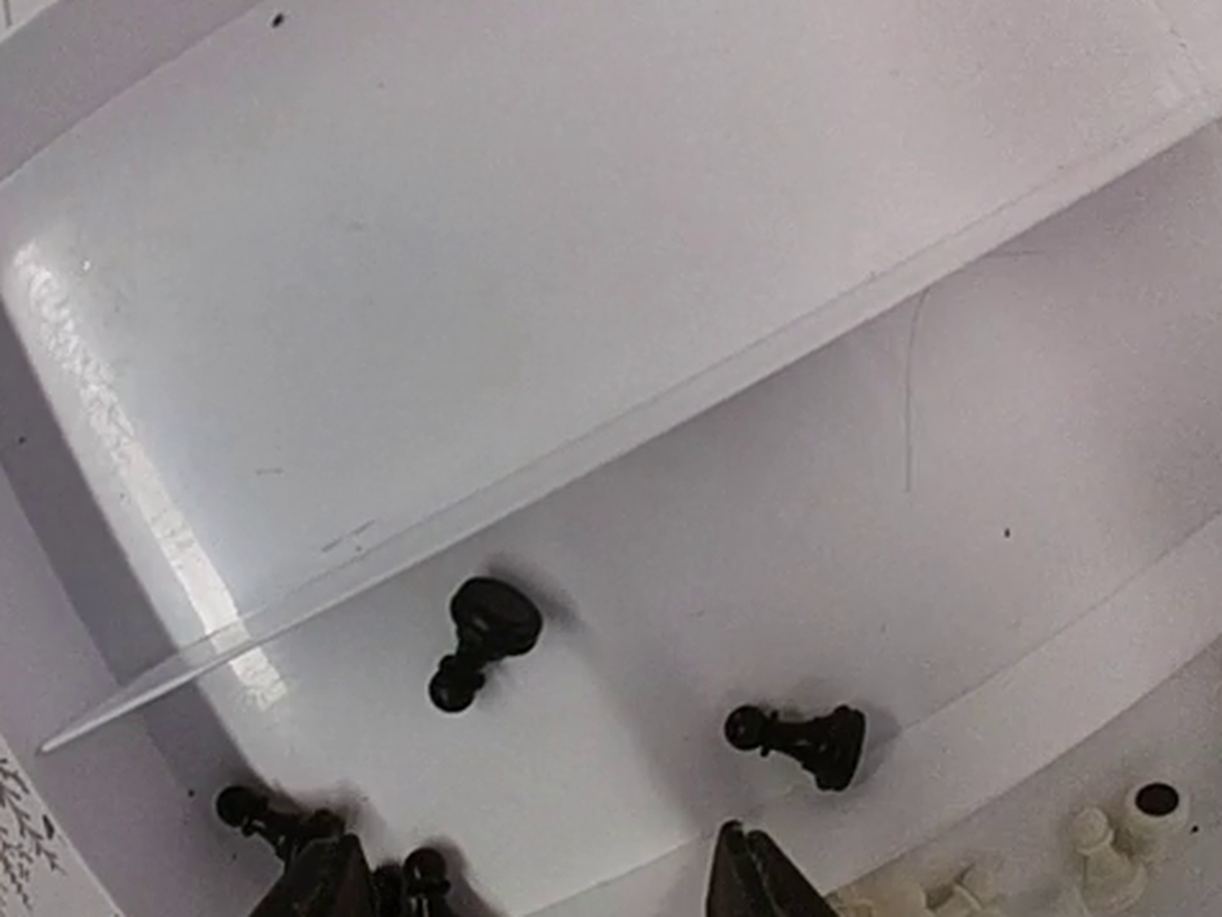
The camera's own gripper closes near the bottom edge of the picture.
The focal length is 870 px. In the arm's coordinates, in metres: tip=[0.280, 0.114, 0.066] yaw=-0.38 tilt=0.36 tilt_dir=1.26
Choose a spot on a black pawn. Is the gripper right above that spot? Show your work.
Black pawn: pixel (823, 744)
Going straight down, the gripper lands at: (541, 698)
Gap right in the picture ~ 0.050 m
Gap up in the picture ~ -0.008 m
Picture right, in the arm's axes = (cos(yaw), sin(yaw)) = (cos(-0.38), sin(-0.38)) = (0.929, -0.371)
Picture up, in the arm's axes = (-sin(yaw), cos(yaw)) = (0.371, 0.929)
Move = gap right * picture right + gap up * picture up = 0.050 * (0.929, -0.371) + (-0.008) * (0.371, 0.929) = (0.043, -0.026) m
Goal = tip + move = (0.280, 0.114) + (0.043, -0.026) = (0.323, 0.088) m
Distance to move = sqrt(0.043**2 + (-0.026)**2) = 0.050 m
Lined up (within 0.02 m)? 0.050 >= 0.02, so no
